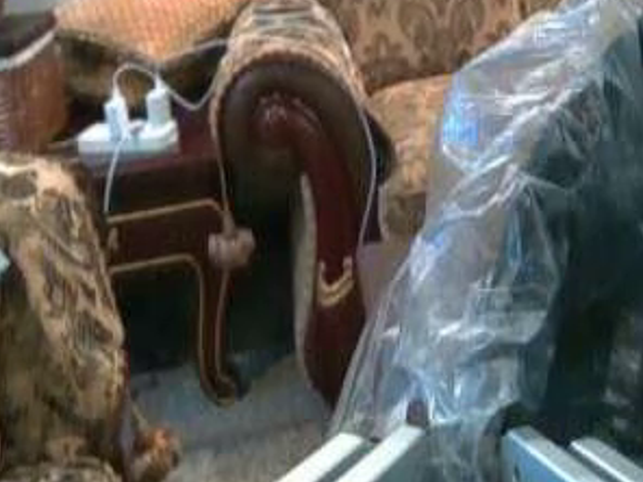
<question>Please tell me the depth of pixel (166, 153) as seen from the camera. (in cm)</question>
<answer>That's 161.6 cm.</answer>
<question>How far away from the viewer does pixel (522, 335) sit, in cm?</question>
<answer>I'd estimate 14.8 cm.</answer>
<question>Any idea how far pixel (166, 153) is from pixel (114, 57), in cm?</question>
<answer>They're about 31.7 cm apart.</answer>
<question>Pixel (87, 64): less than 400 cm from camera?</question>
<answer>yes</answer>
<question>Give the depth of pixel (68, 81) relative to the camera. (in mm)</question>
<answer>Around 1863 mm.</answer>
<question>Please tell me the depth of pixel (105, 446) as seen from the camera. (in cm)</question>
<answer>Looks like 97.8 cm.</answer>
